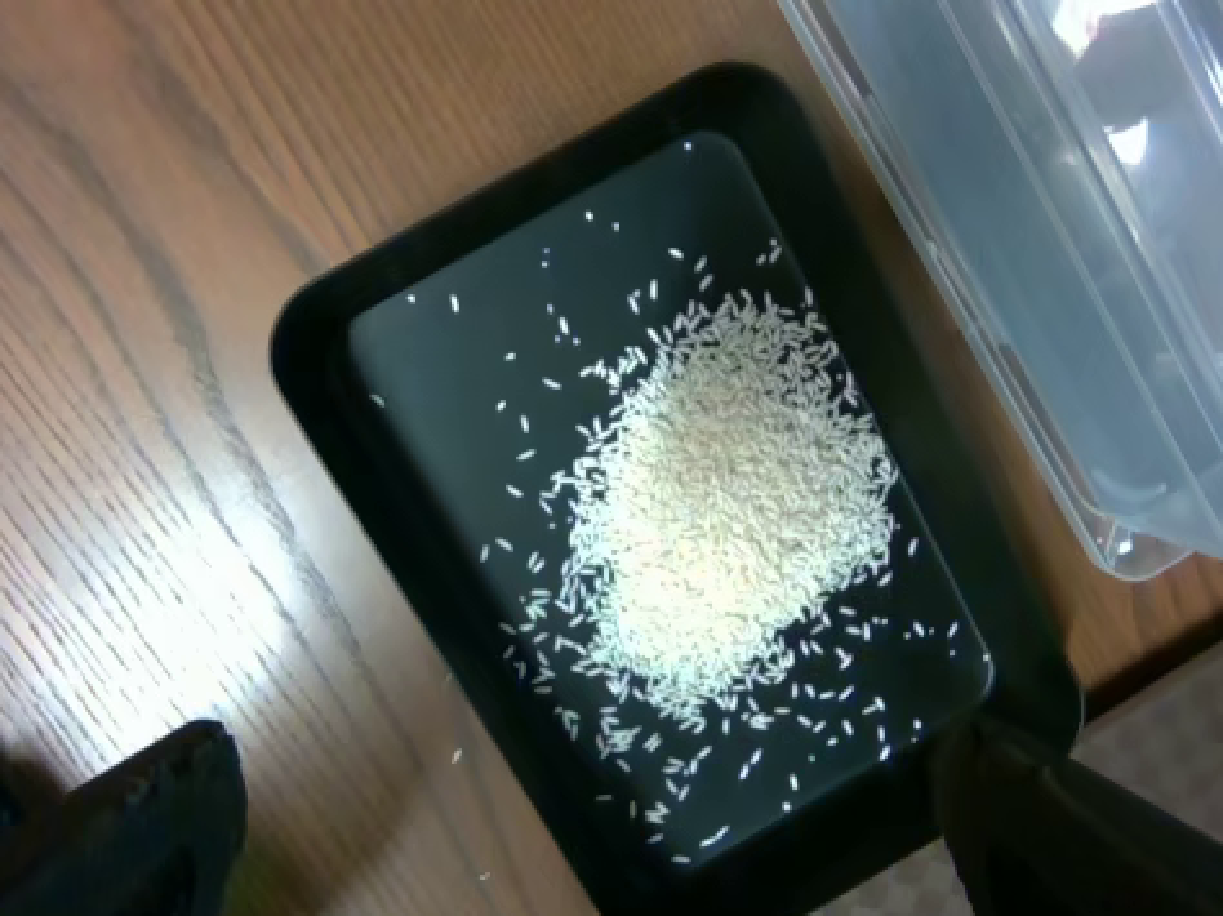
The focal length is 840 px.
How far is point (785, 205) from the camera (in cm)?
29.7
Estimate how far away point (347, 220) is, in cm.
29.3
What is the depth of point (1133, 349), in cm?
24.5
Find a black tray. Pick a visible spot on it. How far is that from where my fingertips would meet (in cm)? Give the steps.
Where the fingertips would meet: pixel (575, 762), depth: about 9.5 cm
Black tray: pixel (700, 171), depth: about 30.0 cm
Forward = object depth - fingertip depth = 30.0 - 9.5 = 20.5 cm
Right of the fingertips: about 4.3 cm
Down from the fingertips: about -13.9 cm
Total distance = sqrt(forward^2 + right^2 + down^2) = sqrt(20.5^2 + 4.3^2 + (-13.9)^2) = 25.1 cm
